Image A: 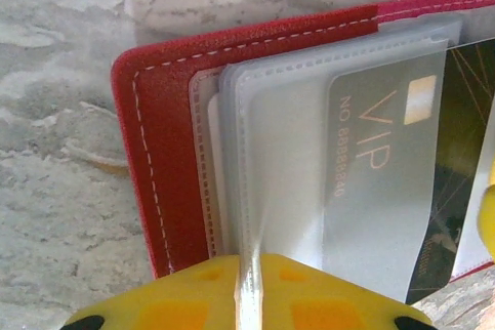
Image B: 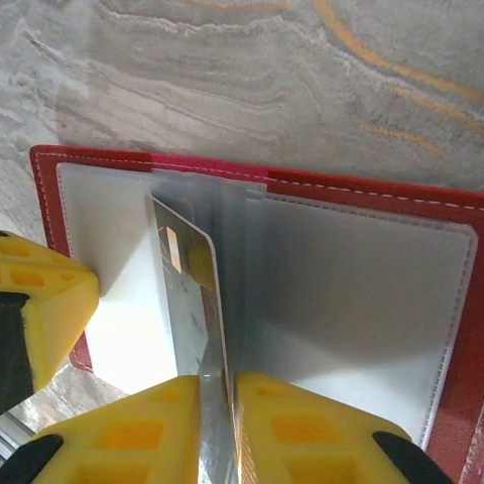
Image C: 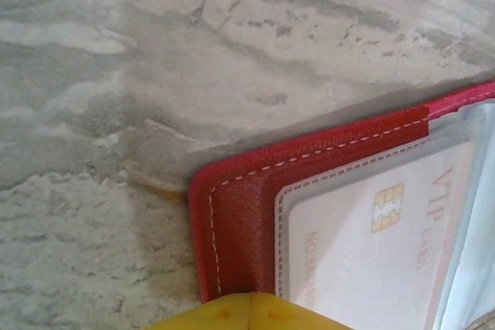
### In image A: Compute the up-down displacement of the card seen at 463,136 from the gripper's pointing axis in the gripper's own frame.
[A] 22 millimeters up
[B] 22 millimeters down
A

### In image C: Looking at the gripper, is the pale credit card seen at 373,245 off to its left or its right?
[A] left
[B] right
B

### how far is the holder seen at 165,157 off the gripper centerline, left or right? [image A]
16 millimeters to the left.

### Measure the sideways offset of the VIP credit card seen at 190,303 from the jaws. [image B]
8 millimeters to the left.

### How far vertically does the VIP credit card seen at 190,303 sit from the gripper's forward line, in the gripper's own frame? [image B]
7 millimeters up.

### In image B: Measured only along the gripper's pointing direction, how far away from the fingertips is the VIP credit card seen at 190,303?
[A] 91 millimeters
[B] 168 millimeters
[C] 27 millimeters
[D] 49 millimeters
C

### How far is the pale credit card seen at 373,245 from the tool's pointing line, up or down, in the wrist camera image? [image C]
10 millimeters up.

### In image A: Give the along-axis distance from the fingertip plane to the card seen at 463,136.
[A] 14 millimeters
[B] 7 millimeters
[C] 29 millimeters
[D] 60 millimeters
C

